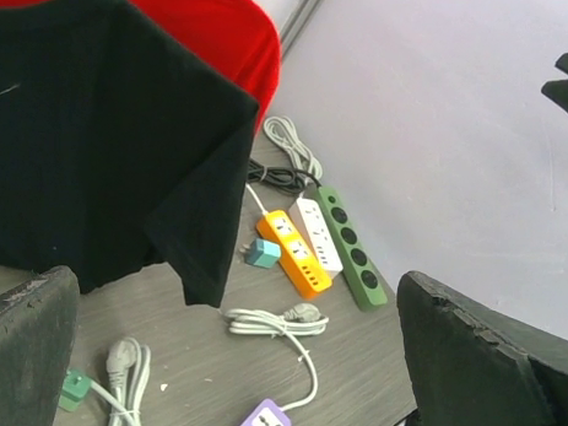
(1) Depth-wise, which is further back, pixel x=514, y=415 or pixel x=560, y=228?
Solution: pixel x=560, y=228
(2) Which one is closer to the lens, pixel x=329, y=386 or pixel x=324, y=93, in this image?
Solution: pixel x=329, y=386
(3) the depth at pixel x=382, y=44?
Solution: 0.991 m
(4) How far away from the viewer does pixel x=124, y=116 sit?
Solution: 0.410 m
(5) Estimate the camera's range to pixel x=47, y=354.
Solution: 0.119 m
(6) Can you estimate how far pixel x=324, y=93 is from pixel x=329, y=386?
Solution: 0.583 m
(7) How far apart, point to point, are pixel x=514, y=415 and pixel x=124, y=116?
Solution: 0.378 m
